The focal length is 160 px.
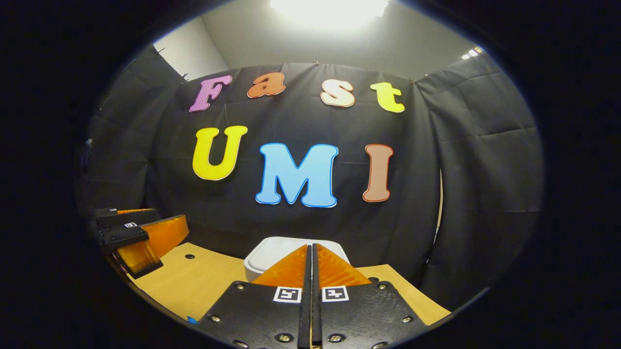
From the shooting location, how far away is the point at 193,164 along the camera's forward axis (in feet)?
2.06

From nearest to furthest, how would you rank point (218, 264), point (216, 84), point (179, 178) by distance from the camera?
point (218, 264), point (179, 178), point (216, 84)

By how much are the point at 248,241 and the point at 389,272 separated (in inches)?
27.53

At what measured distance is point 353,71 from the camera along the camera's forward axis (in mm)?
768

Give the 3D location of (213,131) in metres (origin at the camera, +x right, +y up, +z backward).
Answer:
(-0.519, 0.287, -0.656)

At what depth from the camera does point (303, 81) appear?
28.85 inches

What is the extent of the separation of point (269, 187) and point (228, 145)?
12.44 inches

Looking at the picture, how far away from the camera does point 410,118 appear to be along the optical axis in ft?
2.25

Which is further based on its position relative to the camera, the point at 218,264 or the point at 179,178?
the point at 179,178

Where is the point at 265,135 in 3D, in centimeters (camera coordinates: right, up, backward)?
(-21.9, 22.7, -66.7)

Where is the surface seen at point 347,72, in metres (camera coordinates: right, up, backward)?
(0.232, 0.796, -0.765)

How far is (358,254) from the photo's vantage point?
25.63 inches

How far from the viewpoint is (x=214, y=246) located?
615 millimetres

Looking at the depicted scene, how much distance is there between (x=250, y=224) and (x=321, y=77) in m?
0.99

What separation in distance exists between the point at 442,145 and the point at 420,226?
0.48 metres

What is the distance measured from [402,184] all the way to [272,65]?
3.865 ft

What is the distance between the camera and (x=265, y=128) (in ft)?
2.20

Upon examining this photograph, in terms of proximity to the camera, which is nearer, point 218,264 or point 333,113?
point 218,264

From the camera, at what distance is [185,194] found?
0.62m

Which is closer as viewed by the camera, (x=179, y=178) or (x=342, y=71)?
(x=179, y=178)

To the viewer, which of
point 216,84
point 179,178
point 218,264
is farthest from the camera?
point 216,84

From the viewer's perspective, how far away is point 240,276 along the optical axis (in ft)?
1.46

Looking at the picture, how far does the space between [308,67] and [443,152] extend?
99.2 centimetres
